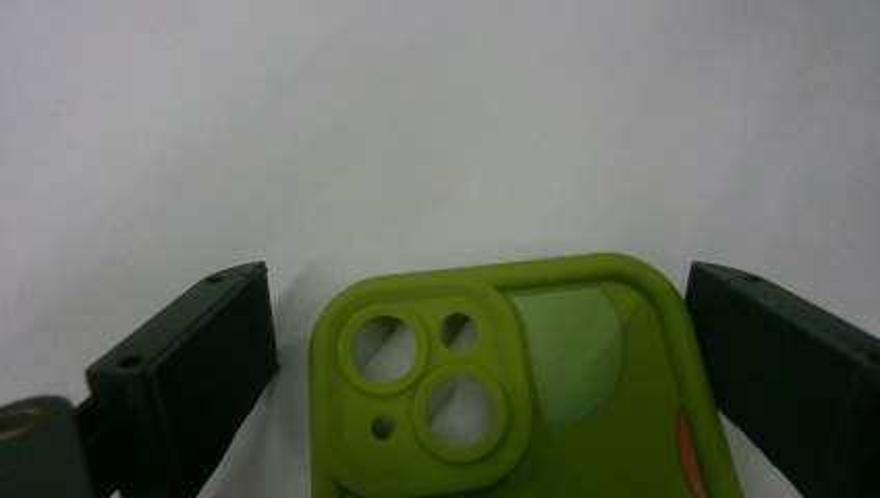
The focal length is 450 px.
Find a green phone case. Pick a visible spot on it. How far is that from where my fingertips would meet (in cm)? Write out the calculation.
Where the fingertips would meet: pixel (477, 278), depth ~ 11.4 cm
Green phone case: pixel (509, 378), depth ~ 9.0 cm
Ahead = object depth - fingertip depth = 9.0 - 11.4 = -2.4 cm
Right of the fingertips ~ 0.4 cm
Down from the fingertips ~ 1.8 cm
Total distance = sqrt(ahead**2 + right**2 + down**2) = sqrt((-2.4)**2 + 0.4**2 + 1.8**2) = 3.0 cm
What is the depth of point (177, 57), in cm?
13.1
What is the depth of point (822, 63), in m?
0.133
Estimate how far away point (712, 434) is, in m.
0.080
